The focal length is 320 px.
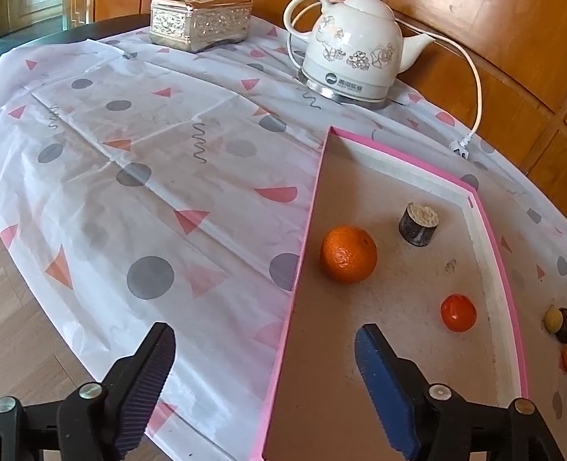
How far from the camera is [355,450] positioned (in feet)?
0.468

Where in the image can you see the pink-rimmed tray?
(498, 245)

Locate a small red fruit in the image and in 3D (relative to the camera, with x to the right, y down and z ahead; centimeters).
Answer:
(458,313), at (12.9, 5.9, 20.1)

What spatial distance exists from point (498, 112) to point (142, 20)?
0.805m

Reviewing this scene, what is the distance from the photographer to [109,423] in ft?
0.188

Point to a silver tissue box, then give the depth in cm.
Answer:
[200,16], 43.2 cm

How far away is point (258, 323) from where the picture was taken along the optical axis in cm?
18.5

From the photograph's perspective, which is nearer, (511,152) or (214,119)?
(214,119)

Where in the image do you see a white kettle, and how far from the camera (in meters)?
(352, 55), 0.392 meters

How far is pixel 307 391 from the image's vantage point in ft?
0.528

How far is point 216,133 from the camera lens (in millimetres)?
312

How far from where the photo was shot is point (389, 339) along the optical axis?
19.7cm

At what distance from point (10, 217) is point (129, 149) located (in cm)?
13.0

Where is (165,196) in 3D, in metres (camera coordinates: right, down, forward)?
(-0.092, -0.027, 0.234)

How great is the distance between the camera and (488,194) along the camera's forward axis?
36.2cm

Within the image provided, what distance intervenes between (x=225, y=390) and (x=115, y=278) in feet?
0.324

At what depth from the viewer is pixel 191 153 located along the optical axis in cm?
27.9

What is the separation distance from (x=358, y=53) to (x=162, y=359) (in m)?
0.442

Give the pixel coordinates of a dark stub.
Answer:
[419,223]

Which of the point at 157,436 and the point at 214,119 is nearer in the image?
the point at 157,436

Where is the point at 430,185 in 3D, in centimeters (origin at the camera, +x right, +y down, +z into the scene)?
(16.6, -5.2, 32.8)

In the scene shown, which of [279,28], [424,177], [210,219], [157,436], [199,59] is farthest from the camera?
[279,28]
